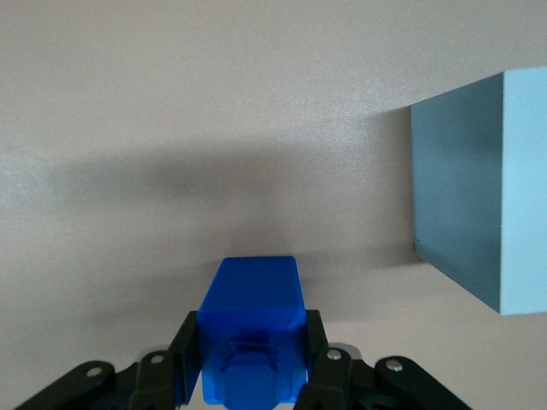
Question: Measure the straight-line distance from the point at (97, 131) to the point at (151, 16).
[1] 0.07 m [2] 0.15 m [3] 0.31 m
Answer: 1

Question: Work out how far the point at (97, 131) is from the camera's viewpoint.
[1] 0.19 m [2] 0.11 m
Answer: 1

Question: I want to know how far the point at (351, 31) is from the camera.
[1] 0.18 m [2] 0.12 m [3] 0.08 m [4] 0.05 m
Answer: 1

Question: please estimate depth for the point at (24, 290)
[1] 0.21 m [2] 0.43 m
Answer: 1

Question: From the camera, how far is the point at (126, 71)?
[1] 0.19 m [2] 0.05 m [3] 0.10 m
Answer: 1

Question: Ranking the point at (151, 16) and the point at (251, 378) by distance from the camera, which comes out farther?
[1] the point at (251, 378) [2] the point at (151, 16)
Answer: 2

